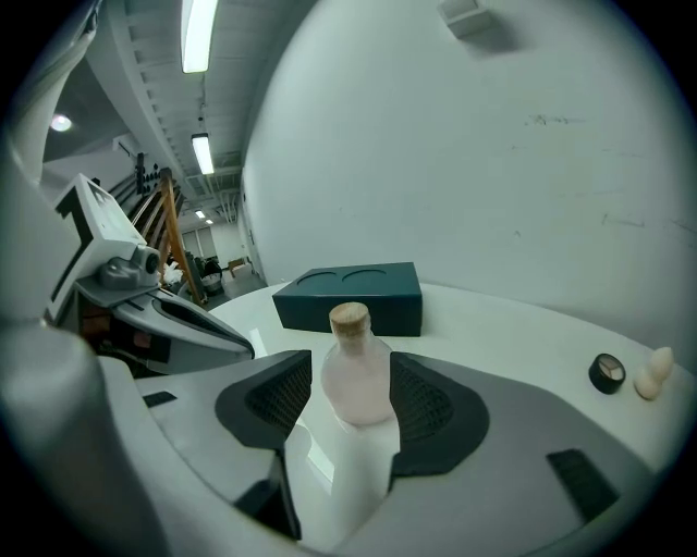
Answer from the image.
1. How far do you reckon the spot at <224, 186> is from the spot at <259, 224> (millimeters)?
2814 millimeters
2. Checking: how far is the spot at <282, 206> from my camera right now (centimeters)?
108.1 centimeters
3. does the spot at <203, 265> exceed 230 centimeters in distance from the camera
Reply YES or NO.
YES
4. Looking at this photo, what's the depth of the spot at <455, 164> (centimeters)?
25.2 centimeters
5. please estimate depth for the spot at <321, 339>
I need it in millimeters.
259 millimeters
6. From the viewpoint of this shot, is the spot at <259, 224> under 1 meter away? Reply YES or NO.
NO
